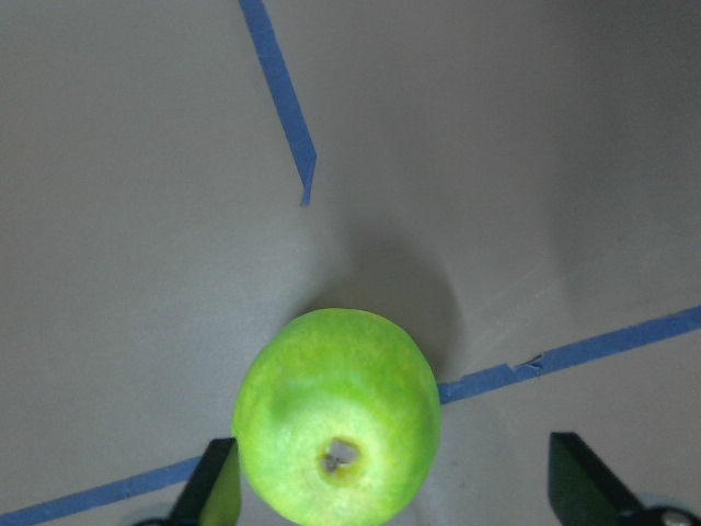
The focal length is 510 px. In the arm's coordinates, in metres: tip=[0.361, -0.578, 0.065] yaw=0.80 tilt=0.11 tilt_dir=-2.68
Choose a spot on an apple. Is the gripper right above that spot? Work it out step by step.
Apple: pixel (337, 416)
Going straight down, the gripper lands at: (390, 440)
Offset right in the picture: about -0.017 m
Offset up in the picture: about 0.007 m
Picture right, in the arm's axes = (cos(yaw), sin(yaw)) = (cos(0.80), sin(0.80)) = (0.697, 0.717)
Picture up, in the arm's axes = (-sin(yaw), cos(yaw)) = (-0.717, 0.697)
Move = offset right * picture right + offset up * picture up = -0.017 * (0.697, 0.717) + 0.007 * (-0.717, 0.697) = (-0.017, -0.007) m
Goal = tip + move = (0.361, -0.578) + (-0.017, -0.007) = (0.344, -0.585) m
Length of the move = sqrt((-0.017)^2 + (-0.007)^2) = 0.018 m
Lined up (within 0.02 m)? 0.018 < 0.02, so yes
